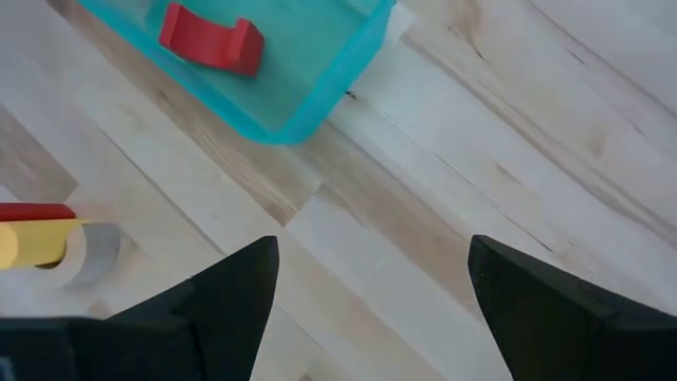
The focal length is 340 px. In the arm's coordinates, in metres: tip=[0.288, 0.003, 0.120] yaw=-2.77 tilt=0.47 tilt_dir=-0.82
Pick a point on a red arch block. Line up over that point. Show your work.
Red arch block: pixel (212, 39)
Spot straight below the gripper: (394, 233)
Error right in the image ≈ -0.125 m
Error up in the image ≈ 0.134 m
Image right, in the arm's axes = (cos(yaw), sin(yaw)) = (cos(-2.77), sin(-2.77)) = (-0.932, -0.363)
Image up, in the arm's axes = (-sin(yaw), cos(yaw)) = (0.363, -0.932)
Move = error right × image right + error up × image up = -0.125 × (-0.932, -0.363) + 0.134 × (0.363, -0.932) = (0.165, -0.080) m
Target = tip + move = (0.288, 0.003) + (0.165, -0.080) = (0.453, -0.077) m
Distance to move = √(0.165² + (-0.080)²) = 0.183 m
Lined up already (within 0.02 m)? 0.183 ≥ 0.02, so no
